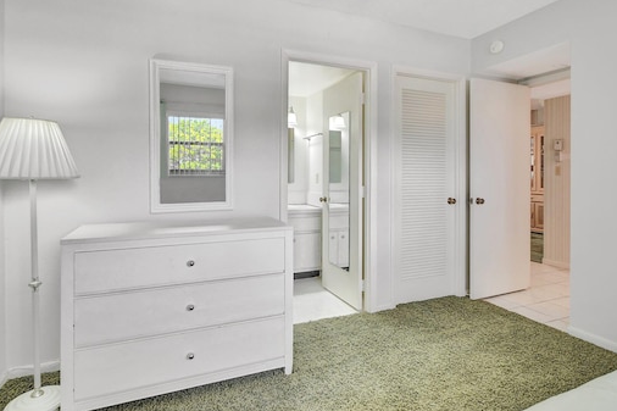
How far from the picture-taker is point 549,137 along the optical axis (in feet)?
15.9

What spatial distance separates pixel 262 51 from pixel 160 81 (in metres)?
0.75

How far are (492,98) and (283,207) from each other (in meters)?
2.27

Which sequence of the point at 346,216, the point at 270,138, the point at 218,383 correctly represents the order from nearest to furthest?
the point at 218,383 → the point at 270,138 → the point at 346,216

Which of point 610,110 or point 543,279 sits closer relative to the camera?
point 610,110

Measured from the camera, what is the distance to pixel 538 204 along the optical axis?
278 inches

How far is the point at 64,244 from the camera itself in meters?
1.75

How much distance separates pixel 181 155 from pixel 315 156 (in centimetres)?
208

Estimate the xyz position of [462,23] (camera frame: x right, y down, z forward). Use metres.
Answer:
(1.35, -1.59, 3.04)

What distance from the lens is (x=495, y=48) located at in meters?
3.10

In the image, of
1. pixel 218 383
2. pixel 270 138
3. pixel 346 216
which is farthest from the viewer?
pixel 346 216

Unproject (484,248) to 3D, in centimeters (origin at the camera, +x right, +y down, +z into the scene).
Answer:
(167, 40, 340)

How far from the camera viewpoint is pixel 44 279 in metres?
2.25

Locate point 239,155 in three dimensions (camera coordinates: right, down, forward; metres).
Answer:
(-0.49, -0.36, 2.59)

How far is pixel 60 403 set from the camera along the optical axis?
6.35ft

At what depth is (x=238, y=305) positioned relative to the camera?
6.86ft

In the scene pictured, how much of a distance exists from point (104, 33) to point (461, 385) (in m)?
2.98

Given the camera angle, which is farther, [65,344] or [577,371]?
[577,371]

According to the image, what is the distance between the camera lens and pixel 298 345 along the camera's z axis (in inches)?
102

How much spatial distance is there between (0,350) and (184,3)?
2.36 meters

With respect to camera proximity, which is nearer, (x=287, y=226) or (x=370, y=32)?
(x=287, y=226)

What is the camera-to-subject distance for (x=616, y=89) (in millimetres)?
2314

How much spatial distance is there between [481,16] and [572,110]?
41.5 inches
